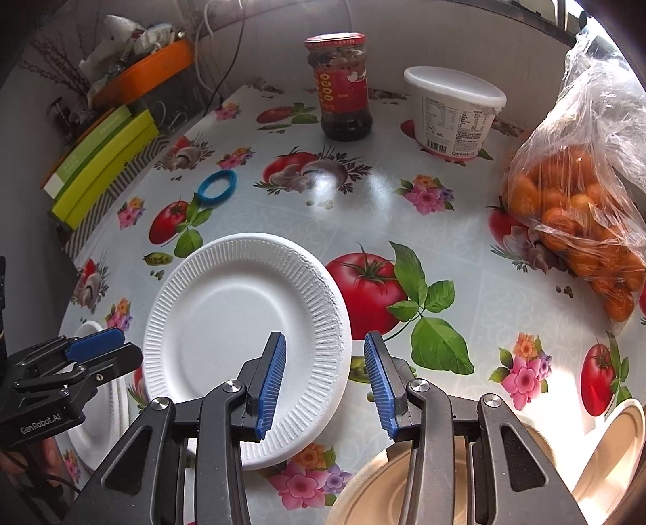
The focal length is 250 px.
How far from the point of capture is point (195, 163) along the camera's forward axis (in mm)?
321

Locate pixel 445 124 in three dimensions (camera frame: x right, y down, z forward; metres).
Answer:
(0.128, -0.156, 0.200)

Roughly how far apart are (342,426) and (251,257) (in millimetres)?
139

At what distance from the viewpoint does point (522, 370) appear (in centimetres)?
12.7

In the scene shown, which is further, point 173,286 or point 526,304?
point 173,286

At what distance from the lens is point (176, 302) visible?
18.8 cm

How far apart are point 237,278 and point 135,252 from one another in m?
0.186

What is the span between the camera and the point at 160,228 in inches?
10.25

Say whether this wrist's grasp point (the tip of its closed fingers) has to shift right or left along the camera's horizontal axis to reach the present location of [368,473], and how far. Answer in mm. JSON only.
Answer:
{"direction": "right", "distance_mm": 19}

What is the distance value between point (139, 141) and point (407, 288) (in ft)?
1.806

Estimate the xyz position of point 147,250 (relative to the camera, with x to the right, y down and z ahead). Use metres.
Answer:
(-0.212, -0.029, 0.247)

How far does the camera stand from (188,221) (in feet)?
0.829

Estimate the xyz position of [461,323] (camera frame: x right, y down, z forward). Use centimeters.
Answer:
(9.8, 3.4, 15.4)

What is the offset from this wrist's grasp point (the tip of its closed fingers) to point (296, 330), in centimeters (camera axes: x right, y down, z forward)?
(-1.8, 0.1, 3.5)

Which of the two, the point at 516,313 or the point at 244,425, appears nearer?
the point at 244,425

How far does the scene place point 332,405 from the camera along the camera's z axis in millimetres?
128

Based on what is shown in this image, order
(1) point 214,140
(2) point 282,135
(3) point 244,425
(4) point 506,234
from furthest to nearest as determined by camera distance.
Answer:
(1) point 214,140 → (2) point 282,135 → (4) point 506,234 → (3) point 244,425

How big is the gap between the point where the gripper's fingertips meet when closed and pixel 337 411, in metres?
0.052

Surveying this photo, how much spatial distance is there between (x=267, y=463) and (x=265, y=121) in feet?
1.443

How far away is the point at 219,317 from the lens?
0.591 feet

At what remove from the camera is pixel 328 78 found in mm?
204

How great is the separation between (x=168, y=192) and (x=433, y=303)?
14.17 inches

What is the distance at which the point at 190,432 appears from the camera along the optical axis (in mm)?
61

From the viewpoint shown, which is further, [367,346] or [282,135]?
[282,135]

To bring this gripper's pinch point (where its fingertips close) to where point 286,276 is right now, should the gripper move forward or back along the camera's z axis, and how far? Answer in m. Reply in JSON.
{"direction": "forward", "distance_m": 0.047}

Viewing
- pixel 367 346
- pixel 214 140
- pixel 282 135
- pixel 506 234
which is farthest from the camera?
pixel 214 140

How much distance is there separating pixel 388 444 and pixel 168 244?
0.927ft
